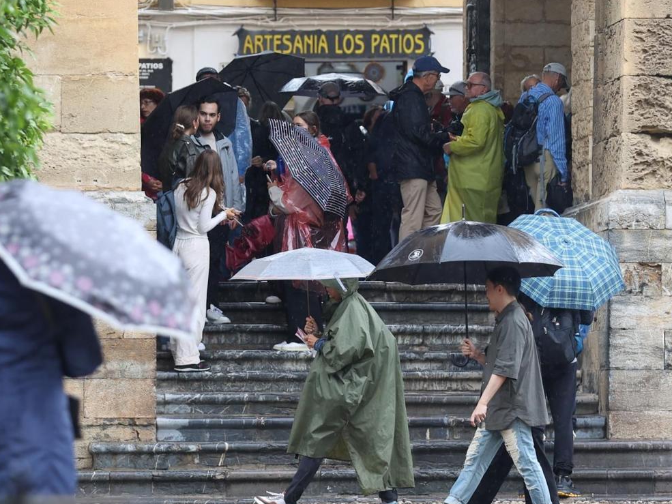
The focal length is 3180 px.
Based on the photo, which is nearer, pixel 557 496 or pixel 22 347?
pixel 22 347

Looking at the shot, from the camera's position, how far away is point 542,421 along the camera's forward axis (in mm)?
16896

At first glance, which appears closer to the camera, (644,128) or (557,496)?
(557,496)

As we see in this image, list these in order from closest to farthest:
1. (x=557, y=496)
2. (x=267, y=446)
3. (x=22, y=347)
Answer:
(x=22, y=347) < (x=557, y=496) < (x=267, y=446)

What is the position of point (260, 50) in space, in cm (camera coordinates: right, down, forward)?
(-137, -366, 5763)

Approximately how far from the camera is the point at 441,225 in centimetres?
1755

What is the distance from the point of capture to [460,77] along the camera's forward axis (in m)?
60.3

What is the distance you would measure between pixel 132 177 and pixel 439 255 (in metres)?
4.74

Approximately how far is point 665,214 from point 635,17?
1374 mm

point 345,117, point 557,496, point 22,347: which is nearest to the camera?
point 22,347

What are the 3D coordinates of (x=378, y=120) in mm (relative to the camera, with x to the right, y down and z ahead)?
(364, -1115, 26959)

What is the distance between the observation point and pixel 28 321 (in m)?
9.63

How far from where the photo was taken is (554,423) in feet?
63.8

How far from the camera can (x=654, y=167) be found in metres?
22.1

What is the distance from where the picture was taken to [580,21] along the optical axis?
81.5ft

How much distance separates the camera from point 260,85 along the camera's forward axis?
30.1 m

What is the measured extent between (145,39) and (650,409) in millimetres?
36562

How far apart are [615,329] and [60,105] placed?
409 cm

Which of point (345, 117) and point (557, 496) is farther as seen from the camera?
point (345, 117)

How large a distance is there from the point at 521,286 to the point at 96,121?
364 centimetres

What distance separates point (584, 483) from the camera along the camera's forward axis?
20.6 metres

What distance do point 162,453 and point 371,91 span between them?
38.1 ft

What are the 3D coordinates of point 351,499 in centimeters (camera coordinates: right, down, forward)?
(9, 155, 1990)
